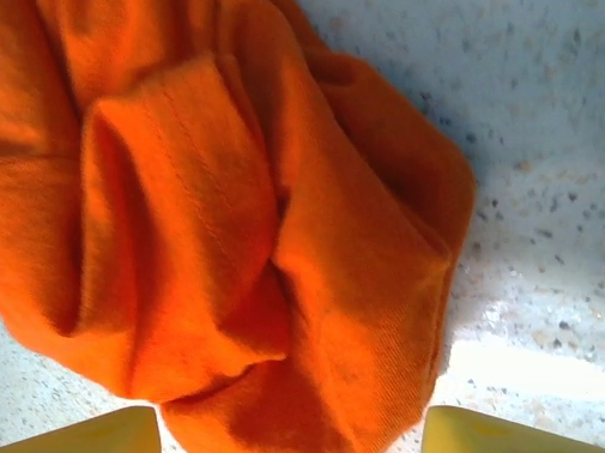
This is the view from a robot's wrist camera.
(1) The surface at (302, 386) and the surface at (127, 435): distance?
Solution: around 6 cm
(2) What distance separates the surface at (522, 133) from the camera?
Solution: around 11 cm
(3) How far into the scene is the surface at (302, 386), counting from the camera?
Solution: around 13 cm
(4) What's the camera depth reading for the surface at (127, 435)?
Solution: around 7 cm
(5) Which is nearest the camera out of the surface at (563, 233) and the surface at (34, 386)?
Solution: the surface at (563, 233)
